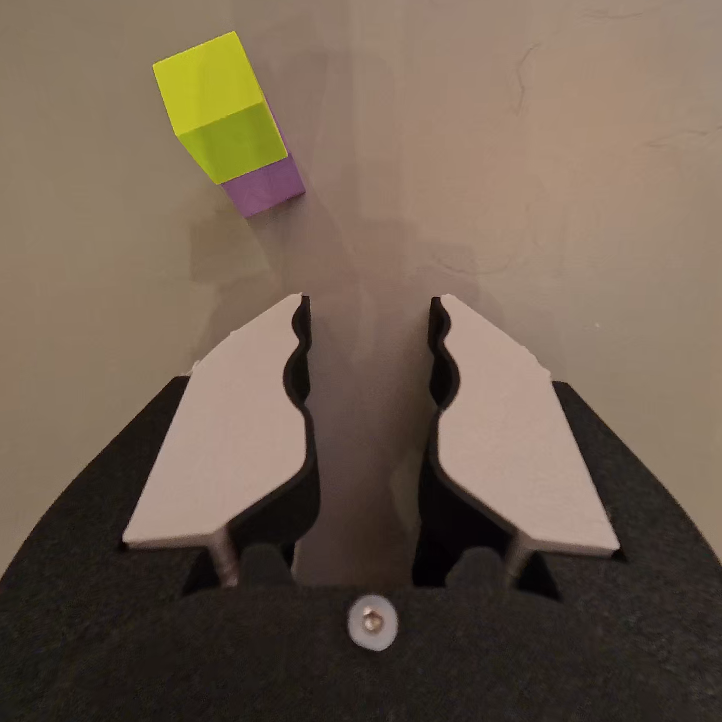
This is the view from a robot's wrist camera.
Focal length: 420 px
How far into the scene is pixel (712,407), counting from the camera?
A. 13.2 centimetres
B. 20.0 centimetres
A.

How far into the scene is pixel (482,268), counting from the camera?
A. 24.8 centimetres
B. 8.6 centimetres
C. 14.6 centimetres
C.

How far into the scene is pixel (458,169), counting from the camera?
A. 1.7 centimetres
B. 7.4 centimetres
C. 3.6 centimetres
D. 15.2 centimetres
D.

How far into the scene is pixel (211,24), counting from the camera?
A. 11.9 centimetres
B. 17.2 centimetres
B.

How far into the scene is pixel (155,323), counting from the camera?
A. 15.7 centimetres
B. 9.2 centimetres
A.

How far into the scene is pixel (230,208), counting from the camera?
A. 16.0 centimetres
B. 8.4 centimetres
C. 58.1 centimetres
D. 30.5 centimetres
A.

